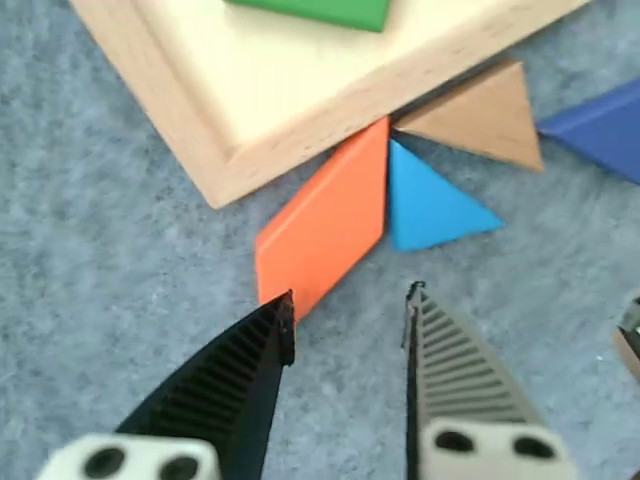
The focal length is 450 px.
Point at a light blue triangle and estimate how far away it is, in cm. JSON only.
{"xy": [431, 204], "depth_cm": 12.8}
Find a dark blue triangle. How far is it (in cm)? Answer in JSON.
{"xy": [599, 125], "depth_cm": 12.7}
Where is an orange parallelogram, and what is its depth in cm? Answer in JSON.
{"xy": [325, 221], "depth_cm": 12.0}
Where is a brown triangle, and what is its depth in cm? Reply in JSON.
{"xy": [474, 115], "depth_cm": 11.7}
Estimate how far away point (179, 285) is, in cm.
12.8
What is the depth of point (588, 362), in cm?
19.0
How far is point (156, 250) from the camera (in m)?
0.122
